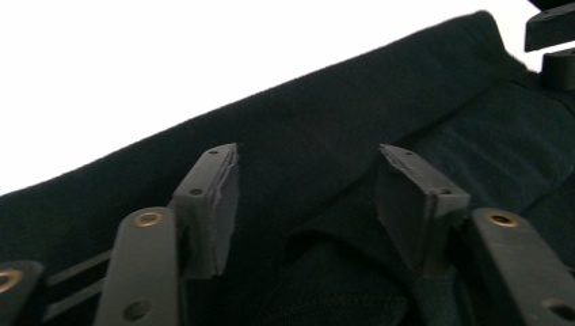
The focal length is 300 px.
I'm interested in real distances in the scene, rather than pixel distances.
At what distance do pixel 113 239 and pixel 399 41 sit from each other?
0.217 meters

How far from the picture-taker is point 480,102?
20.9 cm

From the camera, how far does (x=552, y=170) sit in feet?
0.624

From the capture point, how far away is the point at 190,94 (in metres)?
0.164

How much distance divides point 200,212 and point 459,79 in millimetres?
223

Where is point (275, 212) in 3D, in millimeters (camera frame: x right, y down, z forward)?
(-5, 22, 131)

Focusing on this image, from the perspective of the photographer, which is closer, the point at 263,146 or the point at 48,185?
the point at 48,185

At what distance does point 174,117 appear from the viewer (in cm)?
15.5

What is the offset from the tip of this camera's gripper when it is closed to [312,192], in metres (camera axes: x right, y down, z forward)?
(0.003, 0.012, 0.033)

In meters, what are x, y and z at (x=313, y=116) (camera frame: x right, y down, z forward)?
(0.015, -0.027, 0.169)

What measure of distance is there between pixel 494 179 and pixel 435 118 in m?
0.051

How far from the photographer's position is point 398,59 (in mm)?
208

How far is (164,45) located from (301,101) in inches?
3.47

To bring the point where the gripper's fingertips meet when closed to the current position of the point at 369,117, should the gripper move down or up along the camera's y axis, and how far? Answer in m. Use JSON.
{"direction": "up", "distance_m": 0.030}

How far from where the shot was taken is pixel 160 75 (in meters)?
0.164

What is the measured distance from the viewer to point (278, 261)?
0.113 metres

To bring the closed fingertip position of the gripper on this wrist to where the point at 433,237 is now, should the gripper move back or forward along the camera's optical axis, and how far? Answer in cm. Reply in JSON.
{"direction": "back", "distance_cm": 3.4}

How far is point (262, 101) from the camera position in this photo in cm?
16.0

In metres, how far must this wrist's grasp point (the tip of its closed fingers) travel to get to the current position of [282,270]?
0.039

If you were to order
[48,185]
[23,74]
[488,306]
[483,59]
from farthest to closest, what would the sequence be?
[483,59] → [23,74] → [48,185] → [488,306]

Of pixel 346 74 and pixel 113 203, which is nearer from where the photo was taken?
pixel 113 203

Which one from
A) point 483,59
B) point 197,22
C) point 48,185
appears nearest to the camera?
point 48,185

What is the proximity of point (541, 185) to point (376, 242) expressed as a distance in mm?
147

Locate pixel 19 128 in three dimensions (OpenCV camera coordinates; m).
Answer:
(-0.121, -0.016, 0.132)

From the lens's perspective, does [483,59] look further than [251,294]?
Yes

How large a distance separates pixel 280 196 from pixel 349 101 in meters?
0.081

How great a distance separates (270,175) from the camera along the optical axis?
0.140 metres
